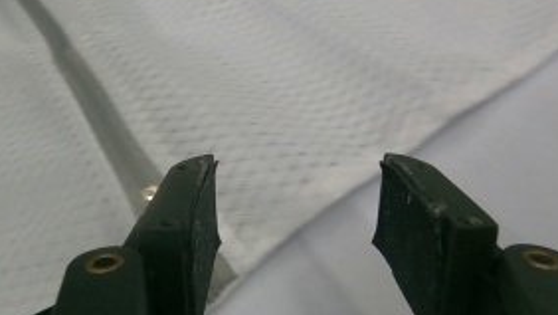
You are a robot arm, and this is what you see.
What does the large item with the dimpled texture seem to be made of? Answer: It seems to be made of a thin woven or mesh-like fabric.
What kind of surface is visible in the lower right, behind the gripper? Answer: A plain, smooth, pale surface
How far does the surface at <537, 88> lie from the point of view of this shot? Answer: around 18.4 centimeters
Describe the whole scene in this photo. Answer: Two dark gripper fingers reach into view from the bottom of the photo, with a gap between them. Beyond them lies a white, textured piece of fabric with a grey strip running along it and a small shiny metallic spot on the strip. The fabric's edge crosses diagonally, with a plain pale surface to the lower right.
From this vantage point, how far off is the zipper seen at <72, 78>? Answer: around 22.5 centimeters
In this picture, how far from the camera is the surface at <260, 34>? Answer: around 22.4 centimeters
